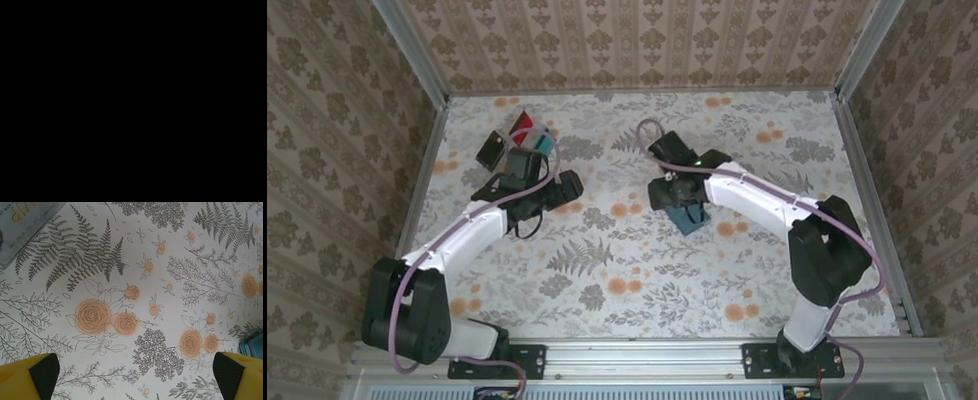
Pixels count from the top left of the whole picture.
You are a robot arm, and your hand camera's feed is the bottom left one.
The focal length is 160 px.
Looking at the surface at 45,271 and the surface at 224,234, the camera sits closer to the surface at 45,271.
For the surface at 27,367 versus the surface at 33,354, the deeper object is the surface at 33,354.
The camera sees the grey card at 24,231 at a depth of 16.1 cm.
The distance from the camera to the surface at 93,372 comes out to 17.9 cm.
